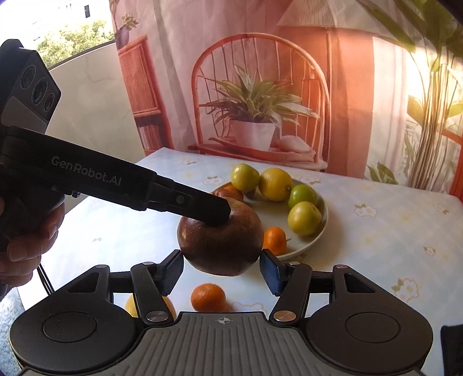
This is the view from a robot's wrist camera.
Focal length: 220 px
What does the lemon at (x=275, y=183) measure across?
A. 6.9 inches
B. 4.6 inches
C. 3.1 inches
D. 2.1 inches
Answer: D. 2.1 inches
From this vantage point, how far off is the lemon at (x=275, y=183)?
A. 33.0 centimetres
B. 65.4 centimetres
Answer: A. 33.0 centimetres
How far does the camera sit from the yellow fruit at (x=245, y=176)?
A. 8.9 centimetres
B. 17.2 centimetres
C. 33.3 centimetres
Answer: C. 33.3 centimetres
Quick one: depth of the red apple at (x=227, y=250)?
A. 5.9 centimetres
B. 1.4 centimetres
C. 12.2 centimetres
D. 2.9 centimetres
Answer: C. 12.2 centimetres
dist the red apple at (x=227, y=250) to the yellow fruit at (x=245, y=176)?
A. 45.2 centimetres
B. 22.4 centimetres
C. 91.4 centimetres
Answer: B. 22.4 centimetres
